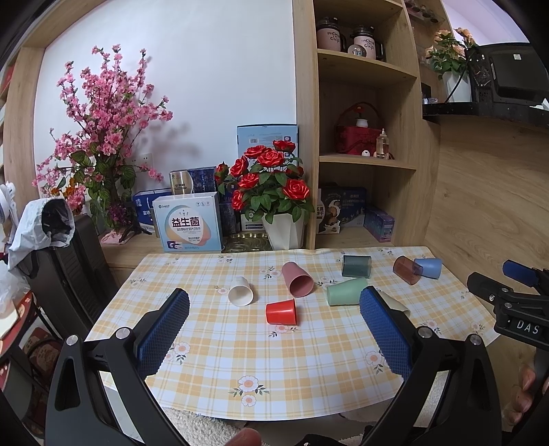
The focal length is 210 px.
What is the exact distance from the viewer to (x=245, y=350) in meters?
0.396

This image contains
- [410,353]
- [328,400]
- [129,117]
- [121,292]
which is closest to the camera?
[410,353]

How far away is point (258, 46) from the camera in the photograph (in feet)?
2.432

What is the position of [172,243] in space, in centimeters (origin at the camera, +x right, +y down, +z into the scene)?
(-43.0, 6.6, 82.9)

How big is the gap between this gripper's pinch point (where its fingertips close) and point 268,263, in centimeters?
59.5

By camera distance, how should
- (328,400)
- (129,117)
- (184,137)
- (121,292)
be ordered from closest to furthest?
(328,400) < (121,292) < (129,117) < (184,137)

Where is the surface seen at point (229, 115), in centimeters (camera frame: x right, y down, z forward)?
(-20.5, -53.3, 88.9)

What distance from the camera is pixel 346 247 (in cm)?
85.9

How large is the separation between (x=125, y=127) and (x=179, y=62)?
431 millimetres

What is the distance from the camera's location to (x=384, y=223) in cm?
84.3

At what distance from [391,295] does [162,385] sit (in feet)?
2.065

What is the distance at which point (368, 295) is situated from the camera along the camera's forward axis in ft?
0.335

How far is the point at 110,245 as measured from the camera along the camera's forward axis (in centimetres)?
88.3

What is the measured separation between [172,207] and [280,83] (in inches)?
29.10

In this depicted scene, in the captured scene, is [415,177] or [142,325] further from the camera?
[415,177]

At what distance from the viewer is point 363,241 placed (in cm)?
89.8

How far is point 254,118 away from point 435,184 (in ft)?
2.818

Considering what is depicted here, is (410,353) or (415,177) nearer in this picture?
(410,353)

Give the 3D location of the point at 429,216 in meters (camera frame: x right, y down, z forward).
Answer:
(0.675, -0.047, 0.728)

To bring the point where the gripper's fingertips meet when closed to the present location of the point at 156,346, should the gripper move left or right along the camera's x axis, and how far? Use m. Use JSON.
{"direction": "left", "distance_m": 0.049}

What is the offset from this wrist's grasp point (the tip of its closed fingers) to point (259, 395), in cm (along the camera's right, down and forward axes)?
(-2.5, 27.2, 16.7)

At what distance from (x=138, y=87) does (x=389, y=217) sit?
144.2 cm

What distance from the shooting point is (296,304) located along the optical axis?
0.531m

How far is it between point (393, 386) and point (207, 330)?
0.433 meters

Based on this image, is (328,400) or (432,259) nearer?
(328,400)

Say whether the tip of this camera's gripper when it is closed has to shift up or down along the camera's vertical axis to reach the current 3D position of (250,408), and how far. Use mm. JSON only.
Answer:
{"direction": "down", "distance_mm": 284}

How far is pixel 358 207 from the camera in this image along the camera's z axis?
1002 millimetres
